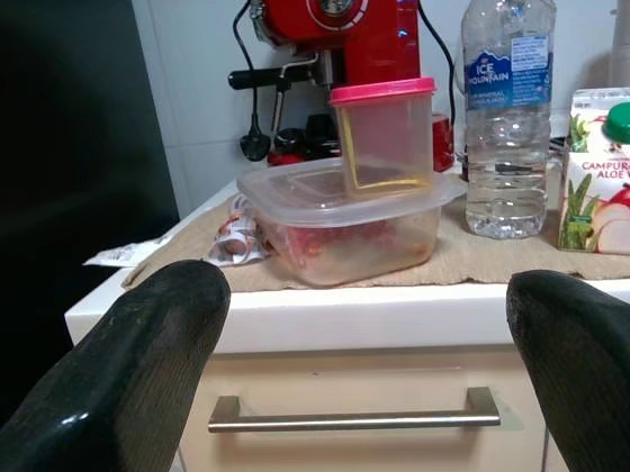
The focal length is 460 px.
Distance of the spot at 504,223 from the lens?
Around 35.1 centimetres.
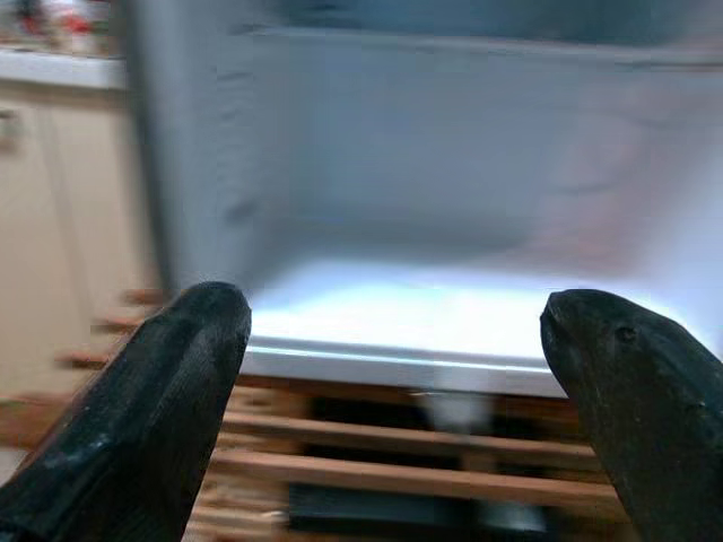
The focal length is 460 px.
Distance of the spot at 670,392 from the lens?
Around 6.5 centimetres.
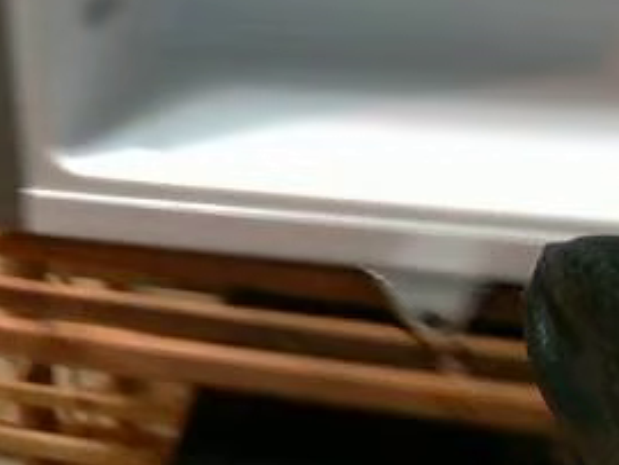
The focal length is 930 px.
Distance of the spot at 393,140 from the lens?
Around 47.5 centimetres.
